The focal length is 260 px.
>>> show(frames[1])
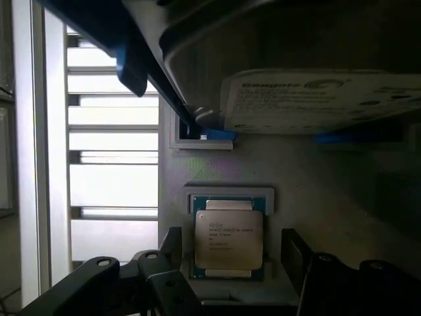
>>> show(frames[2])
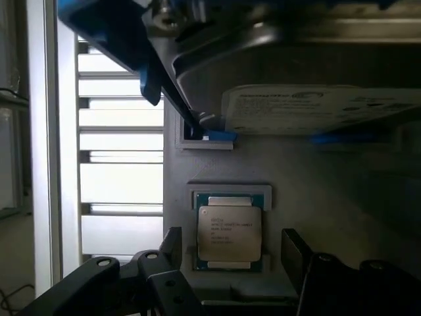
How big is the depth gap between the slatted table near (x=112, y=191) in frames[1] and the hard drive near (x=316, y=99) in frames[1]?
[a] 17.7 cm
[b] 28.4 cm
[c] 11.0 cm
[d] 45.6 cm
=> c
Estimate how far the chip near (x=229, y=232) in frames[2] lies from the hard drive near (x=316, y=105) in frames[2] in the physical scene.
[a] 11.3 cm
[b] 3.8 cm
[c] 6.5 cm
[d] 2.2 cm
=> a
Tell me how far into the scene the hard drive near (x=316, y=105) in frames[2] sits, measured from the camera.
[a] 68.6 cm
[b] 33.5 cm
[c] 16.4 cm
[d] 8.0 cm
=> d
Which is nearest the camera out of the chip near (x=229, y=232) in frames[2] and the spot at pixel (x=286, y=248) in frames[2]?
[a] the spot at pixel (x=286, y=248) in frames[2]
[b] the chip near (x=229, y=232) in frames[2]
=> a
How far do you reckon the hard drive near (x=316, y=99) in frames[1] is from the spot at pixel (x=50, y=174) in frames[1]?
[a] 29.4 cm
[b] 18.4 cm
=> b
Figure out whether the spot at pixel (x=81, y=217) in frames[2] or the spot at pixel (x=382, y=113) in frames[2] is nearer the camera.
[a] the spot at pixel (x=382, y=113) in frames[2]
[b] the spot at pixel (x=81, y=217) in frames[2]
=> a
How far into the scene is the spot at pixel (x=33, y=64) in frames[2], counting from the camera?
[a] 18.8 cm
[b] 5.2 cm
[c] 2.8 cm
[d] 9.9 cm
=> a
